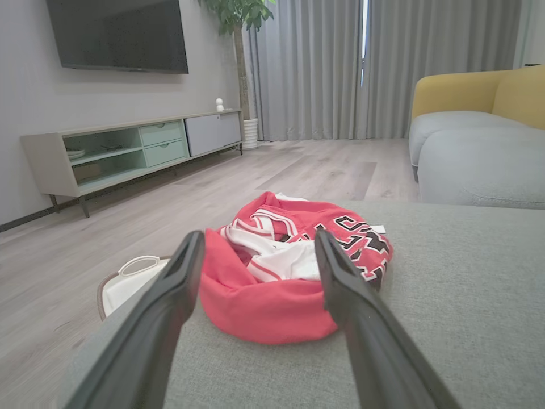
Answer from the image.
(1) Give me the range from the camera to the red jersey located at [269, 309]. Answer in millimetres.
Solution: 228 mm
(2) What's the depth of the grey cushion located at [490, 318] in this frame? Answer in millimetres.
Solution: 234 mm
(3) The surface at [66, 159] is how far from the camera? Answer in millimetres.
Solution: 1447 mm
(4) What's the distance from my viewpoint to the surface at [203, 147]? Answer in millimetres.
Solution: 2535 mm
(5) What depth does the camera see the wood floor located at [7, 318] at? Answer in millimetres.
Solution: 811 mm
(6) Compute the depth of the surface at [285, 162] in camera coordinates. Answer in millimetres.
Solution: 2696 mm
